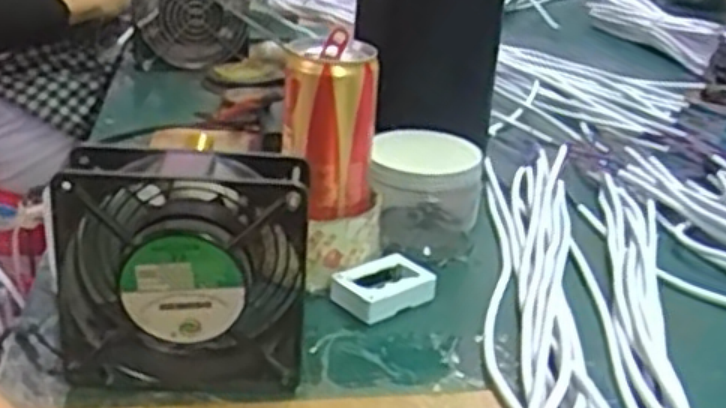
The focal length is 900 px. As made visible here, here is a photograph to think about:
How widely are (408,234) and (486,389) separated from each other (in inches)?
7.99

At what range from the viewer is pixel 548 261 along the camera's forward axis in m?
0.604

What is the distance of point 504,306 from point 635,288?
93 millimetres

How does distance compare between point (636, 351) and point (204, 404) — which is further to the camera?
point (636, 351)

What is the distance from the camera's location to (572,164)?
2.553 feet

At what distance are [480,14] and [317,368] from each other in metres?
0.341

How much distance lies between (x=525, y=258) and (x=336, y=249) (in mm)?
138

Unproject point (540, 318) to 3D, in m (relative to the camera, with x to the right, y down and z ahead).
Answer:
(0.107, 0.069, 0.540)

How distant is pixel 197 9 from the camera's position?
0.966 metres

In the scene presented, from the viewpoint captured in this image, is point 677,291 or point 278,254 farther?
point 677,291

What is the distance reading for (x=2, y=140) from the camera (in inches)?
49.79

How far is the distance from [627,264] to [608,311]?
0.079 metres

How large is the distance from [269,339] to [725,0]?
1176 millimetres

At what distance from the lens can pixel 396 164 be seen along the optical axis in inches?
23.72

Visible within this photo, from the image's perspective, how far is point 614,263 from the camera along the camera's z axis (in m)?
0.621

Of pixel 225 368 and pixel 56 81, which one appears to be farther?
pixel 56 81

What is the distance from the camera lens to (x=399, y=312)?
55.7 cm

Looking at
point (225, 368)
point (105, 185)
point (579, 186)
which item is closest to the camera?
point (105, 185)

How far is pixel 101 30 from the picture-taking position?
1.239 meters

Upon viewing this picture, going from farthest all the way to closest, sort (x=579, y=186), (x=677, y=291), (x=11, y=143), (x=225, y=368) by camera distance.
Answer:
(x=11, y=143) → (x=579, y=186) → (x=677, y=291) → (x=225, y=368)

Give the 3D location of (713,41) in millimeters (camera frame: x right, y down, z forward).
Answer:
(419, -195, 1053)

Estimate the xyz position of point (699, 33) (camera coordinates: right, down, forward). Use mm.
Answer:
(410, -207, 1074)

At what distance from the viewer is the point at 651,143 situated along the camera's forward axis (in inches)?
32.54
